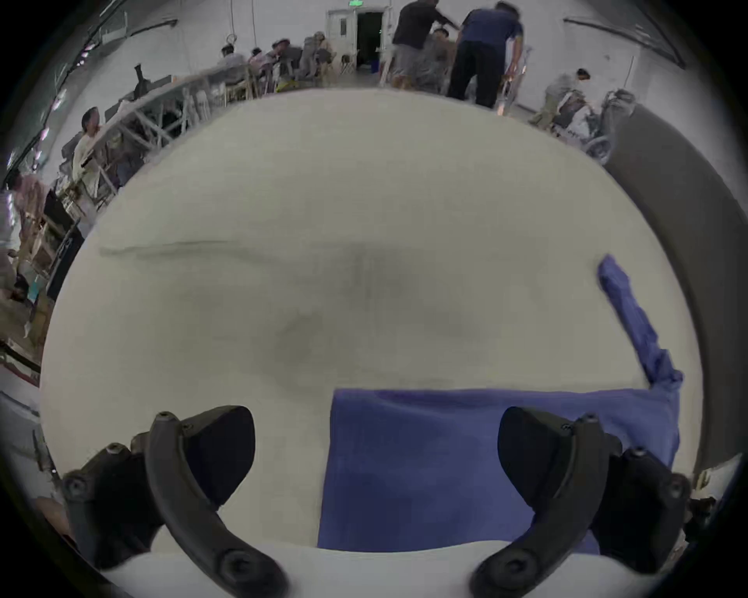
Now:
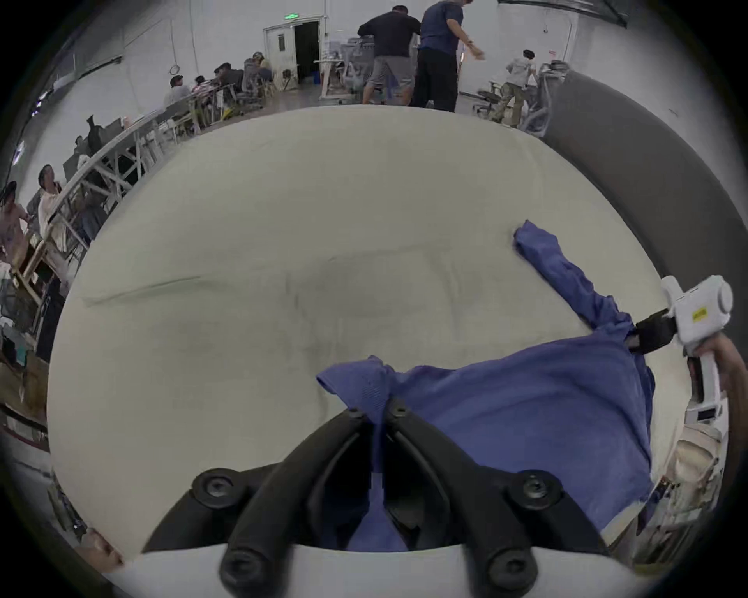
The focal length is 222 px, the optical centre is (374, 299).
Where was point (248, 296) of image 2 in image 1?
[295, 282]
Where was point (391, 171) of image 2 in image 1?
[468, 166]
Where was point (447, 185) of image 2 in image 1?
[525, 194]
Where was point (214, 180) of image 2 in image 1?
[262, 143]
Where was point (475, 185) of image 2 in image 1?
[551, 201]
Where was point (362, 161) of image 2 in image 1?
[435, 149]
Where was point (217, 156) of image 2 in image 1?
[266, 121]
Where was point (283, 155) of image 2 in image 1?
[344, 128]
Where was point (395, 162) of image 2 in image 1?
[470, 157]
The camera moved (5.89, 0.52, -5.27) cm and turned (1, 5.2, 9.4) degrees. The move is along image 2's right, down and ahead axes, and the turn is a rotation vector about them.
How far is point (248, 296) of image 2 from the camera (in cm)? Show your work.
In image 1: (295, 282)
Lens distortion: too large to triangulate
Depth ≈ 23.3 cm
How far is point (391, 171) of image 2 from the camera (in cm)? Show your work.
In image 1: (468, 166)
Lens distortion: too large to triangulate
Depth ≈ 37.7 cm
